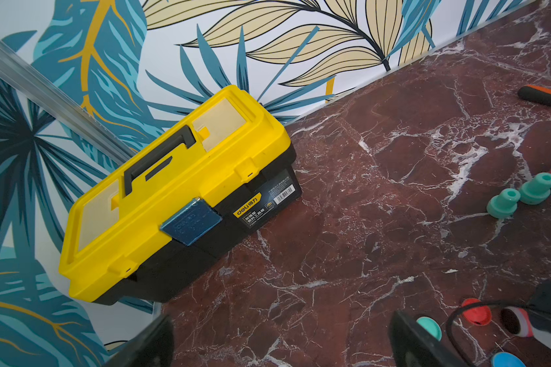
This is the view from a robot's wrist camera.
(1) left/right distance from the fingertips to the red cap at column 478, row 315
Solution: For the red cap at column 478, row 315: 23 cm right.
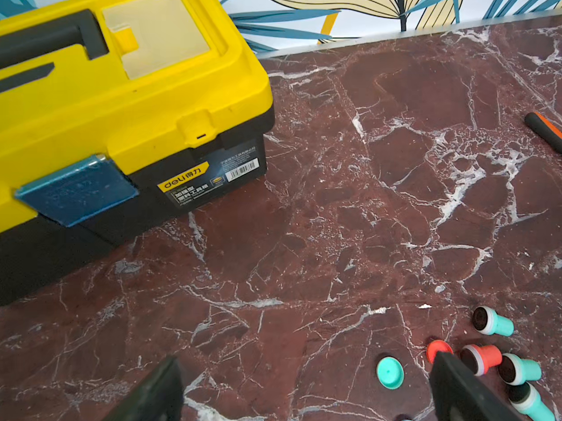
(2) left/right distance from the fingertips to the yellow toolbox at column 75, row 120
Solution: For the yellow toolbox at column 75, row 120: 17 cm left.
